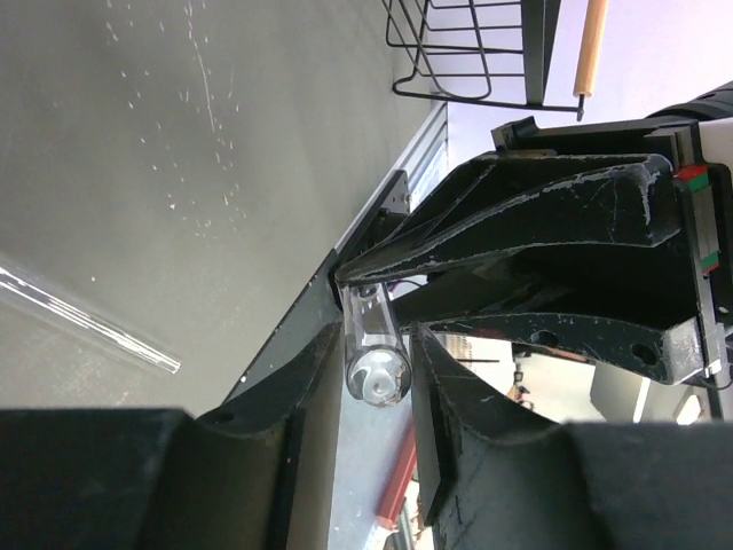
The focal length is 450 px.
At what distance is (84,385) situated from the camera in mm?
201

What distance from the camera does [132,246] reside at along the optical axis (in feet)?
0.701

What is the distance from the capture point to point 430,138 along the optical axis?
64.0cm

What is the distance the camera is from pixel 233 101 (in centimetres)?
26.1

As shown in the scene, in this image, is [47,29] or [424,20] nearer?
[47,29]

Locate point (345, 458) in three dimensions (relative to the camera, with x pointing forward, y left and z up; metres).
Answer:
(0.517, 0.031, -0.212)

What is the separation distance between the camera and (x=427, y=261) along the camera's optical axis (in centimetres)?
16.5

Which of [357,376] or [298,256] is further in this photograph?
[298,256]

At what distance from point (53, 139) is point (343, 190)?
0.263 metres

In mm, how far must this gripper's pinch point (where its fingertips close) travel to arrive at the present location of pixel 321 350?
38

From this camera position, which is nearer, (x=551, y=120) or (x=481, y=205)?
(x=481, y=205)

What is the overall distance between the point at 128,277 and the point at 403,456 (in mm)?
625

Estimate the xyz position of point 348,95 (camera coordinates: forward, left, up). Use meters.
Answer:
(0.394, 0.021, 0.159)

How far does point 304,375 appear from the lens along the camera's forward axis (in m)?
0.097

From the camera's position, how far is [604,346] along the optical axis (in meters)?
0.145

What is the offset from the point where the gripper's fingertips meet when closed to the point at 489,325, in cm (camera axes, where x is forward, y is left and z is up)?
(1.9, -4.3, 0.0)

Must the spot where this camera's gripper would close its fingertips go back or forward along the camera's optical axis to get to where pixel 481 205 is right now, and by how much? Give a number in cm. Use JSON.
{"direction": "forward", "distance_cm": 2.3}

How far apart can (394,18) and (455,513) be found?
0.488 metres

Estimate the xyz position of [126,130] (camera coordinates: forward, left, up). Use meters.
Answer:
(0.200, 0.111, 0.066)

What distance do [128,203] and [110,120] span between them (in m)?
0.037

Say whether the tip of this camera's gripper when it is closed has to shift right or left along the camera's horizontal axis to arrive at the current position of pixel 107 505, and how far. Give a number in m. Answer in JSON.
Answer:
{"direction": "left", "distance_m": 0.019}

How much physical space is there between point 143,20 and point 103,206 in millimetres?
86

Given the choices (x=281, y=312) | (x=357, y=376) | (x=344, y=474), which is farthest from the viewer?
(x=344, y=474)

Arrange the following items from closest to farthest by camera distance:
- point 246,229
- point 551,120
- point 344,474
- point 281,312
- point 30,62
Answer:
point 30,62 → point 246,229 → point 281,312 → point 344,474 → point 551,120

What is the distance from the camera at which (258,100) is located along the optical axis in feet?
0.923

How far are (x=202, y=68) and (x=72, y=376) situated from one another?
16.5cm

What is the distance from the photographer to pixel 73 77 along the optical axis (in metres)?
0.175
